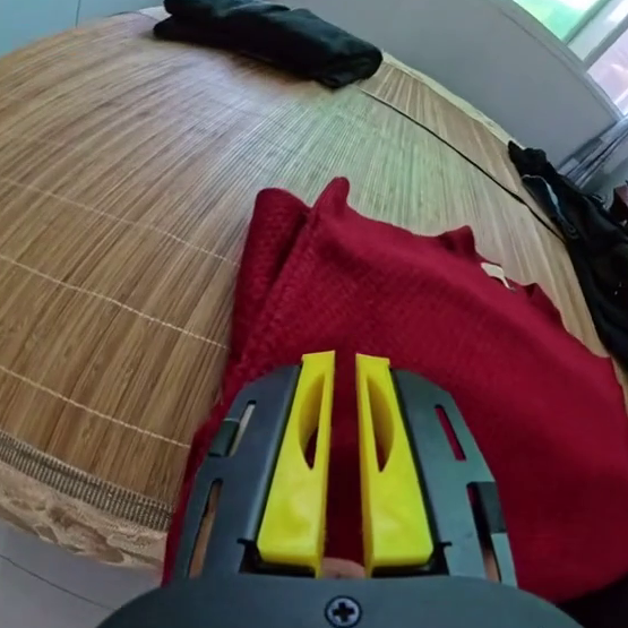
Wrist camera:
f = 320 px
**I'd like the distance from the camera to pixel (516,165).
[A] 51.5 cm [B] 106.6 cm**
[B] 106.6 cm

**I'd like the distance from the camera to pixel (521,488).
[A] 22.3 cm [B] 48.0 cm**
[A] 22.3 cm

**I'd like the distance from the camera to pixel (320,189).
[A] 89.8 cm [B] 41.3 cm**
[B] 41.3 cm

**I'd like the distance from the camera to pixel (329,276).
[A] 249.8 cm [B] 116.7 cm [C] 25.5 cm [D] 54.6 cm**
[C] 25.5 cm

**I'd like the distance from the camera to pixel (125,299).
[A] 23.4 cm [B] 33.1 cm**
[A] 23.4 cm

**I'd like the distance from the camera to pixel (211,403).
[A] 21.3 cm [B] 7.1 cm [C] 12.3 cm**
[A] 21.3 cm

